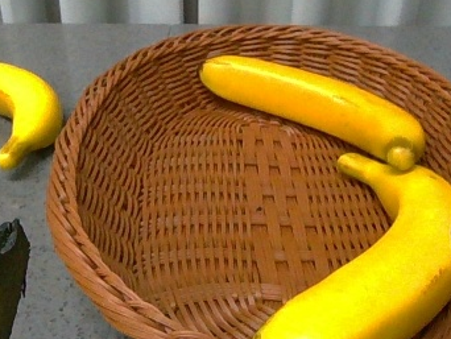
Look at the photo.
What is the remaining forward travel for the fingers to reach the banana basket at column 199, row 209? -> It's 18.1cm.
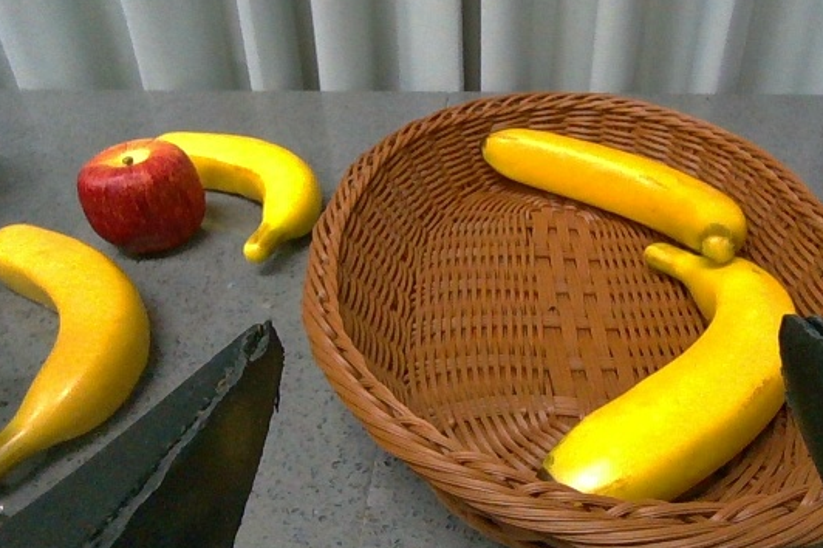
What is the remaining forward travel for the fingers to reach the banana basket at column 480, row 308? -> It's 18.1cm.
